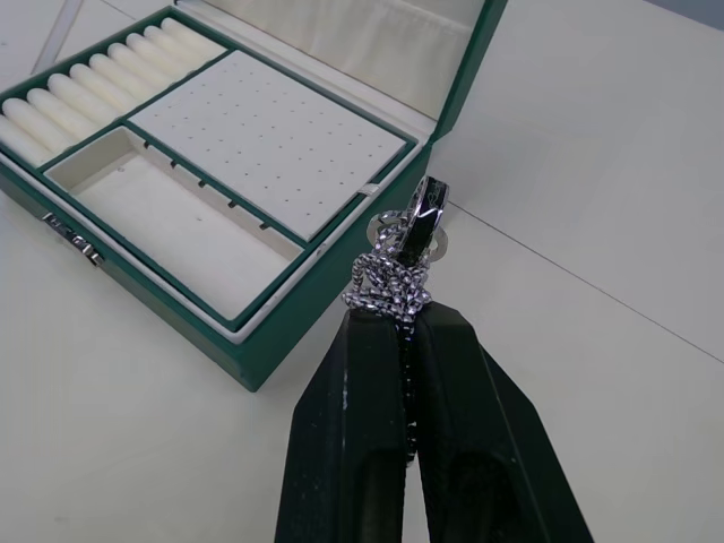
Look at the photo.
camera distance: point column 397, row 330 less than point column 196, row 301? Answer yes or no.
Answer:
Yes.
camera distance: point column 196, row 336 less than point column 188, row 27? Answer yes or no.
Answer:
Yes.
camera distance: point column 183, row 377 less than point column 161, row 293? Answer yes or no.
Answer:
No.
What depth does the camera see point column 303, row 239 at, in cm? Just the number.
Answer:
22.4
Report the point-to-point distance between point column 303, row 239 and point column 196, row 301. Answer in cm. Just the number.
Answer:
5.9
